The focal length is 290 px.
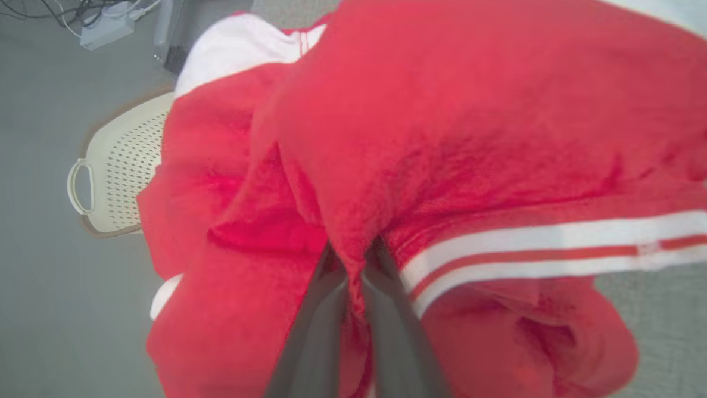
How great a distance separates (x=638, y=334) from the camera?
0.112 metres

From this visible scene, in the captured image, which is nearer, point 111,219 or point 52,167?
point 111,219

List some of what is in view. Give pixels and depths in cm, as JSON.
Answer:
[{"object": "pale perforated basket", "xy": [117, 171], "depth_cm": 60.3}]

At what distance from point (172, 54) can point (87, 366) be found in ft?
2.313

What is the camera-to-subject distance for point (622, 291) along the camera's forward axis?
11.6cm

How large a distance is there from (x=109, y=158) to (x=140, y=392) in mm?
466

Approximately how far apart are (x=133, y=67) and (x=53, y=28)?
1.475 ft

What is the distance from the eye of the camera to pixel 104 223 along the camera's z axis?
0.550 metres

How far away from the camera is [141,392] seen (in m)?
0.557

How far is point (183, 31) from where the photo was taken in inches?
26.80

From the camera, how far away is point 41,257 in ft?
2.271

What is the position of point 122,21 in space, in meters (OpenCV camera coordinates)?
(-0.623, -0.479, 0.761)

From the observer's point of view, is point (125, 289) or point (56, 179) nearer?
point (125, 289)

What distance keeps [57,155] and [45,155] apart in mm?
56

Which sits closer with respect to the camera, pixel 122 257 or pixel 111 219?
pixel 111 219

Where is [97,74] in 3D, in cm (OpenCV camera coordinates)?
(-69.0, -33.6, 77.0)

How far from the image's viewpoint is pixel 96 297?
2.099 feet

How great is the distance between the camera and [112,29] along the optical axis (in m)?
0.770
